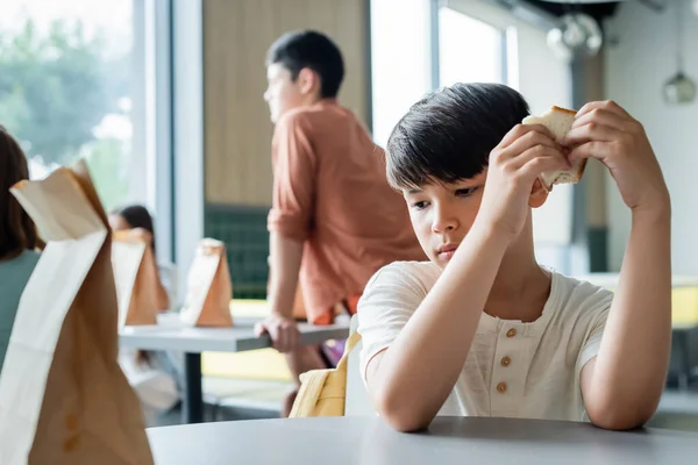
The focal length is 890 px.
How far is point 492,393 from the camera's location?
1046 mm

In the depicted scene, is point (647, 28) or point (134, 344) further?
point (647, 28)

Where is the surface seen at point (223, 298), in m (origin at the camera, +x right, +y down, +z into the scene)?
(-0.34, 0.18, 2.45)

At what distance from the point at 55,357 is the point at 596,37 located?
6076mm

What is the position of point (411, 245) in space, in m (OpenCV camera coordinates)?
(0.17, 0.04, 2.41)

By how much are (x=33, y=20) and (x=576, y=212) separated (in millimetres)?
6929

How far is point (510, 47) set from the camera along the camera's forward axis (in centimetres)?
876

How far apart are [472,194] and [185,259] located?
4.33 m

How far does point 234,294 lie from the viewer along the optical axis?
5258 mm

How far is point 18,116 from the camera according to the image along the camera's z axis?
425 centimetres

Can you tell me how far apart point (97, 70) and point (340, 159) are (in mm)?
2760

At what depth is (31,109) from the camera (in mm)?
4309

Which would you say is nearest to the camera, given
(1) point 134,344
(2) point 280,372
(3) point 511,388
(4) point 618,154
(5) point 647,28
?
(4) point 618,154

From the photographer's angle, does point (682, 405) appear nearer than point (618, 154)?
No

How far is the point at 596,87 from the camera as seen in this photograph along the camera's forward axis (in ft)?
33.6

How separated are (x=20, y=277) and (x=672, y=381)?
4.28 metres

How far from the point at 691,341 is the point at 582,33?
226 centimetres

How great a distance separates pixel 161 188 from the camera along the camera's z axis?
5.26 meters

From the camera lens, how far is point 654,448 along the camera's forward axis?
772 mm

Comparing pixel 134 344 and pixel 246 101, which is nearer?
pixel 134 344

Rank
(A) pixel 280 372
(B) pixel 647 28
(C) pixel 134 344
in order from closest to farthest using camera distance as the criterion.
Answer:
(C) pixel 134 344 < (A) pixel 280 372 < (B) pixel 647 28

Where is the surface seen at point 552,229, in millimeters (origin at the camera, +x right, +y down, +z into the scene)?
(2167, -31, 9523)

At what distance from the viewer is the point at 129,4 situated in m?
5.02
